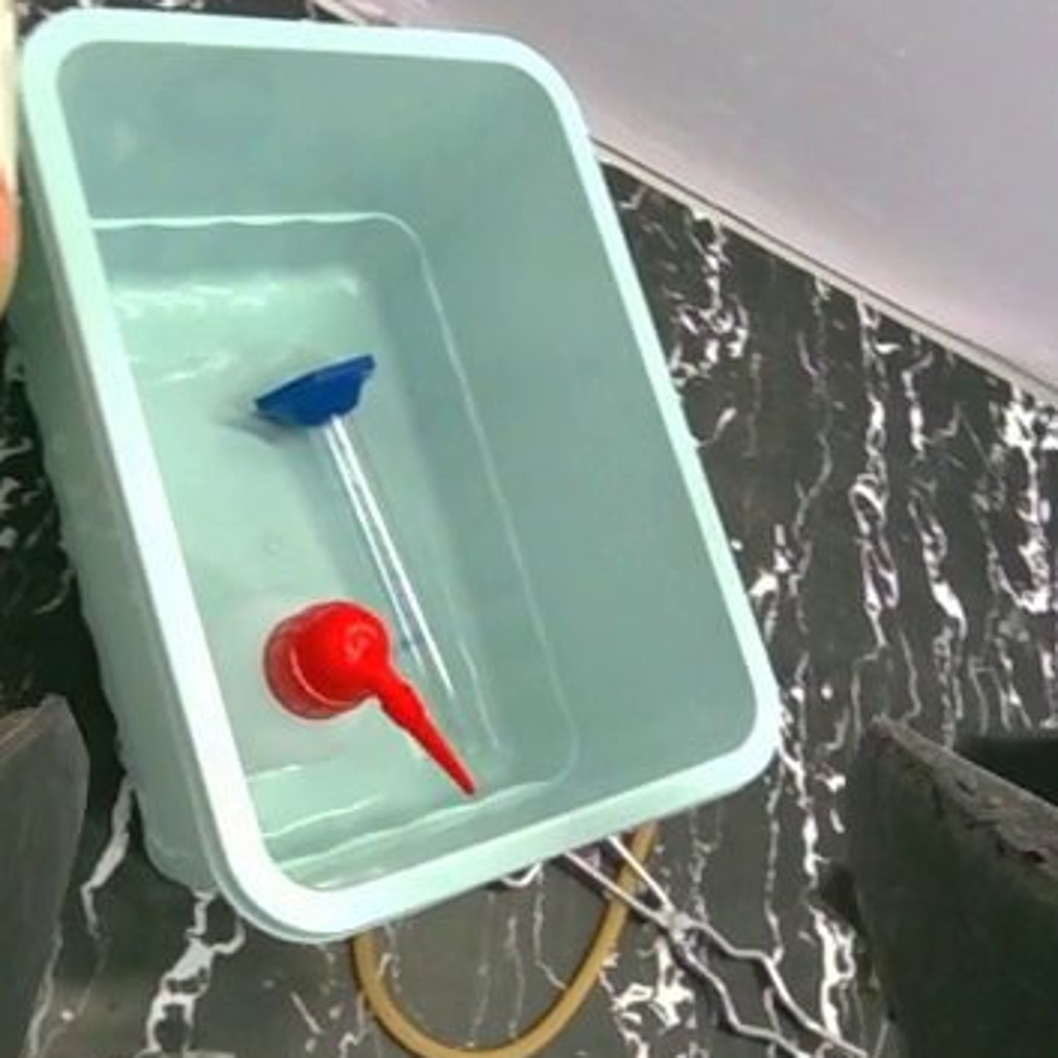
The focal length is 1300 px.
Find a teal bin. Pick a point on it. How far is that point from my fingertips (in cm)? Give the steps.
Where the fingertips would meet: pixel (453, 737), depth ≈ 14.9 cm
Teal bin: pixel (307, 187), depth ≈ 52.4 cm
Ahead = object depth - fingertip depth = 52.4 - 14.9 = 37.5 cm
Right of the fingertips ≈ -6.5 cm
Down from the fingertips ≈ -17.8 cm
Total distance = sqrt(ahead^2 + right^2 + down^2) = sqrt(37.5^2 + (-6.5)^2 + (-17.8)^2) = 42.0 cm
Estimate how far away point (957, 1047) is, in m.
0.12
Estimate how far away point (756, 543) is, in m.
0.68
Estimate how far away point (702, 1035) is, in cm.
57.9
